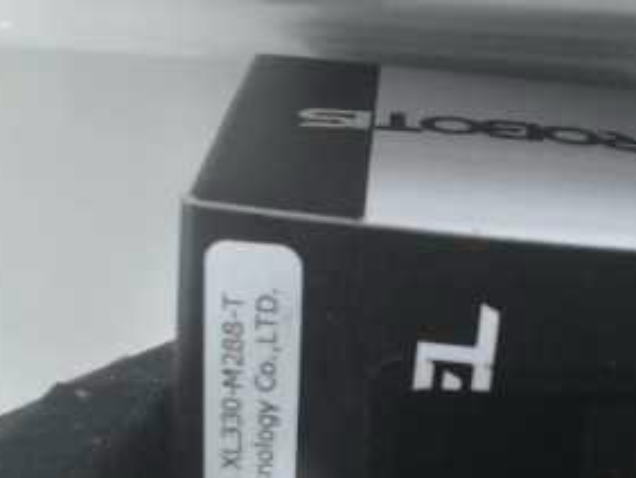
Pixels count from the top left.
**Question:** Give a pixel on the box, and its distance along the optical axis in metres.
**Answer:** (427, 438), 0.126 m

